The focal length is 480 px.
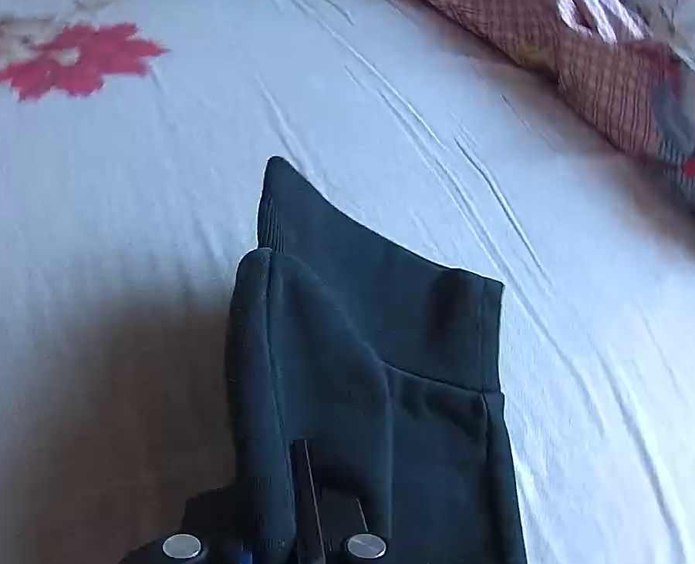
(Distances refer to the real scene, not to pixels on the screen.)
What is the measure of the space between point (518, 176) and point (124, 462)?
11.84 inches

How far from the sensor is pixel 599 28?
1.438 feet

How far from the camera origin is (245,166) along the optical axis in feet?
0.789

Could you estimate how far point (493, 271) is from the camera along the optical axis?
0.250 m

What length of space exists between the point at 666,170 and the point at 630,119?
92 millimetres

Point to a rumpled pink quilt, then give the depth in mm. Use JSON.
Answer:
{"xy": [543, 1], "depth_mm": 451}

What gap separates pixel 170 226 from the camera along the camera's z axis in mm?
203

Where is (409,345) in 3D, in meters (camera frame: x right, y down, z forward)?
(0.026, 0.026, 0.197)

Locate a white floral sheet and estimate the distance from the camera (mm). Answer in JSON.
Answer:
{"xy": [196, 194], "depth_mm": 219}

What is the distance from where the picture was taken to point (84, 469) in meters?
0.133

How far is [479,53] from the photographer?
45.1 cm

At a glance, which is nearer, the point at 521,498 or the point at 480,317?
the point at 521,498

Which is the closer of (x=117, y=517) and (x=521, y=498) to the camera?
(x=117, y=517)

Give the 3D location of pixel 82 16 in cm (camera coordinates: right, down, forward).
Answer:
(-20.1, -22.6, 30.1)

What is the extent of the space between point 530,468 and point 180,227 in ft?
0.619

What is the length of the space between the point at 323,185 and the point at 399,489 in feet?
0.513

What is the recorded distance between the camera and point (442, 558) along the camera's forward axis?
0.490 ft

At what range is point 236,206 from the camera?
0.729 feet

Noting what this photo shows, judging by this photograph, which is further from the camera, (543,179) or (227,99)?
(543,179)
